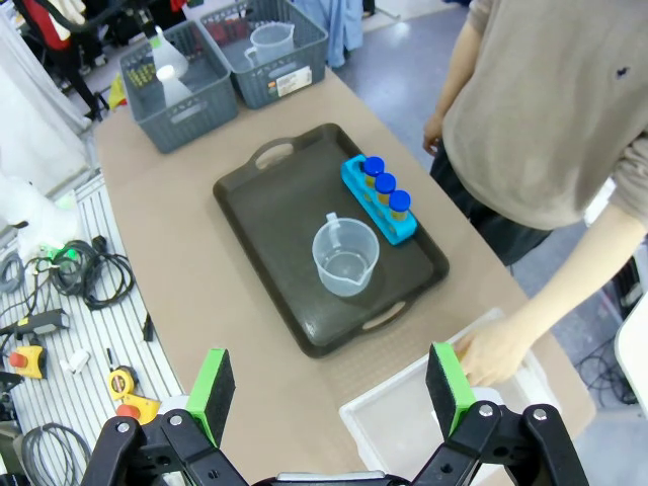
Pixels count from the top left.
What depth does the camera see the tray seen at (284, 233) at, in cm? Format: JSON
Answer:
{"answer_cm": 66}
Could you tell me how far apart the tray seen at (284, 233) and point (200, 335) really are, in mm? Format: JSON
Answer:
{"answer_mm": 235}
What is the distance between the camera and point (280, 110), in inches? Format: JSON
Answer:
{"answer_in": 31}
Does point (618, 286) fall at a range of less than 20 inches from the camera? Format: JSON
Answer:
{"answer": false}
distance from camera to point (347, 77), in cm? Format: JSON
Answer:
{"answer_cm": 202}
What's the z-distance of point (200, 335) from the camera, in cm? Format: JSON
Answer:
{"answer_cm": 60}
